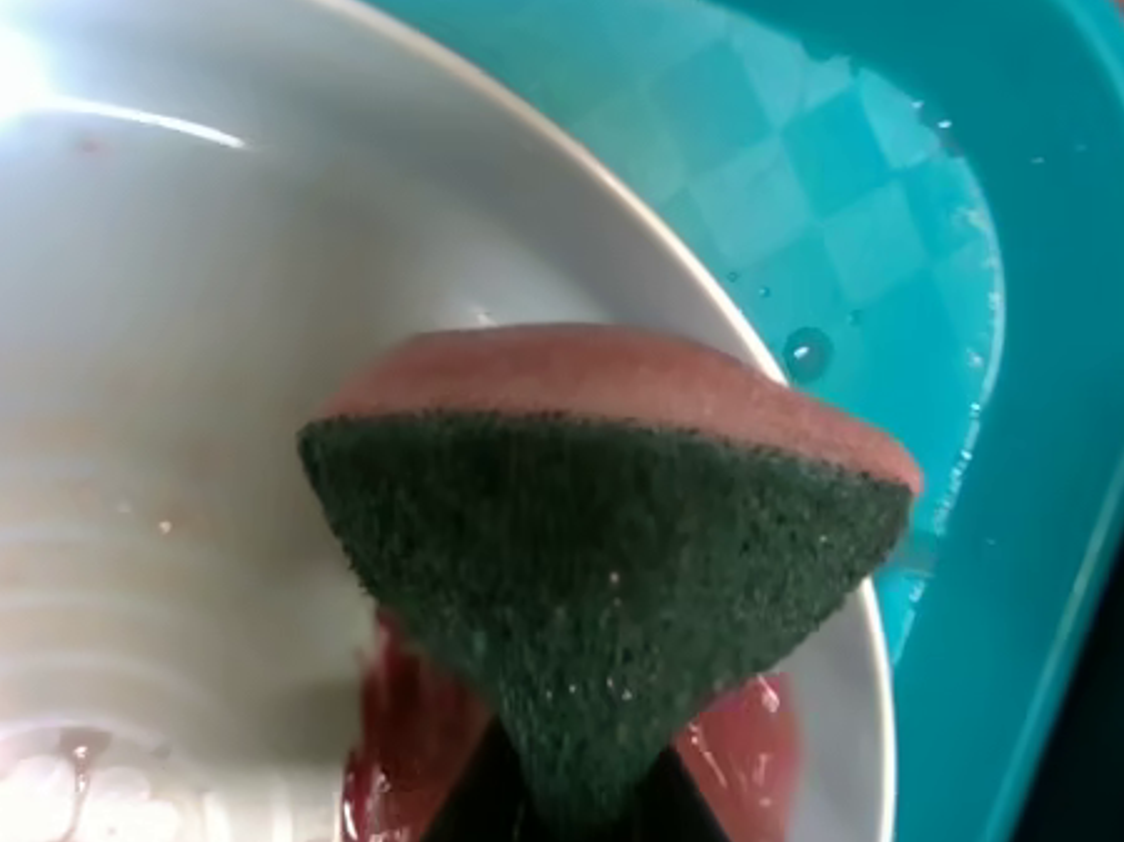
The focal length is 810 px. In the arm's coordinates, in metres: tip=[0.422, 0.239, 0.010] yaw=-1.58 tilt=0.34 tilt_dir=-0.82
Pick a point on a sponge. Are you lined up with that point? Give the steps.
Sponge: pixel (605, 543)
Spot straight below the gripper: (570, 736)
Error right in the image ≈ -0.003 m
Error up in the image ≈ 0.032 m
Image right, in the arm's axes = (cos(yaw), sin(yaw)) = (cos(-1.58), sin(-1.58)) = (-0.009, -1.000)
Image up, in the arm's axes = (-sin(yaw), cos(yaw)) = (1.000, -0.009)
Move = error right × image right + error up × image up = -0.003 × (-0.009, -1.000) + 0.032 × (1.000, -0.009) = (0.032, 0.003) m
New position = tip + move = (0.422, 0.239) + (0.032, 0.003) = (0.454, 0.242) m
Distance to move = √(0.032² + 0.003²) = 0.032 m
Lined up (within 0.02 m)? 0.032 ≥ 0.02, so no
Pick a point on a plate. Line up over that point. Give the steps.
Plate: pixel (78, 368)
Spot straight below the gripper: (570, 736)
Error right in the image ≈ -0.050 m
Error up in the image ≈ 0.044 m
Image right, in the arm's axes = (cos(yaw), sin(yaw)) = (cos(-1.58), sin(-1.58)) = (-0.009, -1.000)
Image up, in the arm's axes = (-sin(yaw), cos(yaw)) = (1.000, -0.009)
Move = error right × image right + error up × image up = -0.050 × (-0.009, -1.000) + 0.044 × (1.000, -0.009) = (0.044, 0.050) m
New position = tip + move = (0.422, 0.239) + (0.044, 0.050) = (0.466, 0.289) m
Distance to move = √(0.044² + 0.050²) = 0.067 m
Lined up already (within 0.02 m)? 0.067 ≥ 0.02, so no
